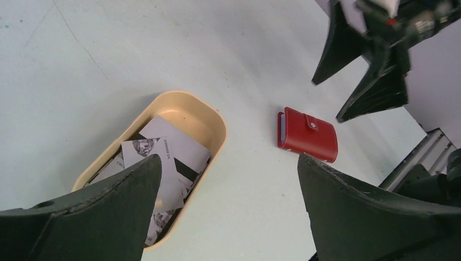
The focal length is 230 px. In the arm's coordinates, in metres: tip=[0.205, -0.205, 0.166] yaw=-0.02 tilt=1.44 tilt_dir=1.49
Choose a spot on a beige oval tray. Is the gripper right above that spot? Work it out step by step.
Beige oval tray: pixel (176, 105)
Going straight down, the gripper lands at: (182, 205)
Offset right in the picture ≈ -0.020 m
Offset up in the picture ≈ 0.136 m
Picture right, in the arm's axes = (cos(yaw), sin(yaw)) = (cos(-0.02), sin(-0.02)) = (1.000, -0.020)
Picture up, in the arm's axes = (-sin(yaw), cos(yaw)) = (0.020, 1.000)
Move = offset right * picture right + offset up * picture up = -0.020 * (1.000, -0.020) + 0.136 * (0.020, 1.000) = (-0.017, 0.136) m
New position = tip + move = (0.205, -0.205) + (-0.017, 0.136) = (0.188, -0.069) m
Distance to move = sqrt((-0.017)^2 + 0.136^2) = 0.137 m
Lined up (within 0.02 m)? 0.137 >= 0.02, so no
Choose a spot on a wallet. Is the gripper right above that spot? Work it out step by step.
Wallet: pixel (306, 134)
Going straight down, the gripper lands at: (182, 205)
Offset right in the picture ≈ 0.192 m
Offset up in the picture ≈ 0.132 m
Picture right, in the arm's axes = (cos(yaw), sin(yaw)) = (cos(-0.02), sin(-0.02)) = (1.000, -0.020)
Picture up, in the arm's axes = (-sin(yaw), cos(yaw)) = (0.020, 1.000)
Move = offset right * picture right + offset up * picture up = 0.192 * (1.000, -0.020) + 0.132 * (0.020, 1.000) = (0.195, 0.128) m
New position = tip + move = (0.205, -0.205) + (0.195, 0.128) = (0.400, -0.077) m
Distance to move = sqrt(0.195^2 + 0.128^2) = 0.233 m
Lined up (within 0.02 m)? 0.233 >= 0.02, so no
